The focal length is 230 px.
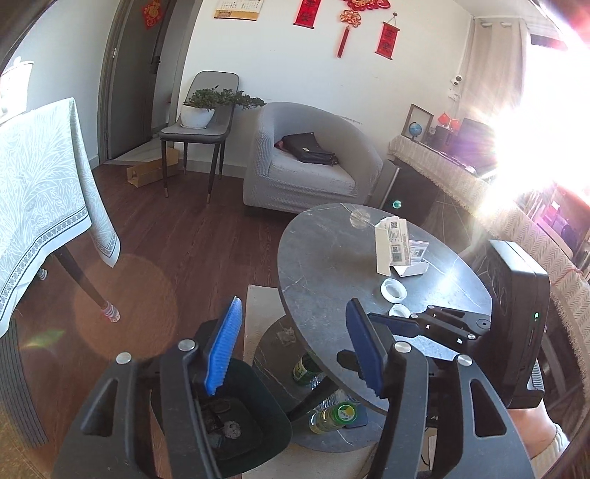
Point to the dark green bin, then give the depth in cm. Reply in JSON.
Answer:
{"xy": [254, 423], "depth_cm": 48.5}

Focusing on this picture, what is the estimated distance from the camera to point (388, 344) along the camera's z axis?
84 mm

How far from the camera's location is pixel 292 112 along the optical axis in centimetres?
132.1

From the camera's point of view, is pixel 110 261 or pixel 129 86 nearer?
pixel 110 261

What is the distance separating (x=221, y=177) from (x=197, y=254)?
0.91 m

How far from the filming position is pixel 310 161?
4.053 ft

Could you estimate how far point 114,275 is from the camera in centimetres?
73.5

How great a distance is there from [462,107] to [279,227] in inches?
72.22

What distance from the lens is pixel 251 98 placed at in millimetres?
1222

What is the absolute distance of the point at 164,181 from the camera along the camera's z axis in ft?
4.02

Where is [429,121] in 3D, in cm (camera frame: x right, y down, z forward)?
(114.0, -102.2, 143.5)

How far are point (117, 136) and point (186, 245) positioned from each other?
5.646ft

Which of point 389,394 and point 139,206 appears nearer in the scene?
point 389,394

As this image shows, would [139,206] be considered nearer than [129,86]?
Yes

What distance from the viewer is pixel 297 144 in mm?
1303

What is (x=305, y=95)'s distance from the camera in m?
1.36

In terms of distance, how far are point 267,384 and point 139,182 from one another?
151.6cm

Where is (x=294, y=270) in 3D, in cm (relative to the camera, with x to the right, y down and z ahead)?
(0.2, 3.4, 29.3)

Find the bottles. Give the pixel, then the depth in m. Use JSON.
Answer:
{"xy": [332, 416], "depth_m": 0.333}
